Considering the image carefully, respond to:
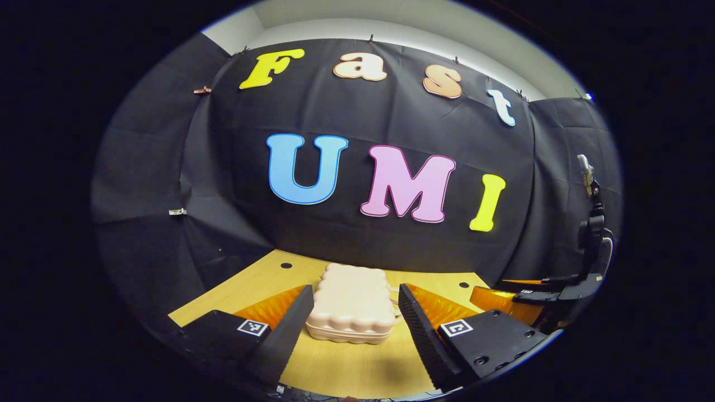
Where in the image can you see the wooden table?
(358, 362)

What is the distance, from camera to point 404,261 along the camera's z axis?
0.76m

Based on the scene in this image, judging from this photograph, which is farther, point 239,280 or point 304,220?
point 304,220

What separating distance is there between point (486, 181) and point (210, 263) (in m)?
1.34

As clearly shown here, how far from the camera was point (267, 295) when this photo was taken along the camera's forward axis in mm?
489

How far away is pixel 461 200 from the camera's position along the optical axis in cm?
65.5

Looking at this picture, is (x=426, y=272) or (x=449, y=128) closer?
(x=449, y=128)

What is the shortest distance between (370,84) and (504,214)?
34.76 inches

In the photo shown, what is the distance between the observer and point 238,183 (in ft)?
2.28

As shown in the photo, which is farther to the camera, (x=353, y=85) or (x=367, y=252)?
(x=367, y=252)

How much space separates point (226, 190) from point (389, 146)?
76.6 cm

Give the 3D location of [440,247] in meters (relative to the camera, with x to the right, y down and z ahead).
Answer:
(0.372, 0.221, 0.718)

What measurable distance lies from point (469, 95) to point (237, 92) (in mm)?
1091

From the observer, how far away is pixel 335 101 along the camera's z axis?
1.917ft

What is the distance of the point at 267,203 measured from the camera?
0.72m

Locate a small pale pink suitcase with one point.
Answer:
[349, 301]

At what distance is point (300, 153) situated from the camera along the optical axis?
2.113 ft

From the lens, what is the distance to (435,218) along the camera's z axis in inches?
26.88

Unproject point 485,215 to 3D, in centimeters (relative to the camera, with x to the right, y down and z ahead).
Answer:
(57.4, 5.9, 65.4)
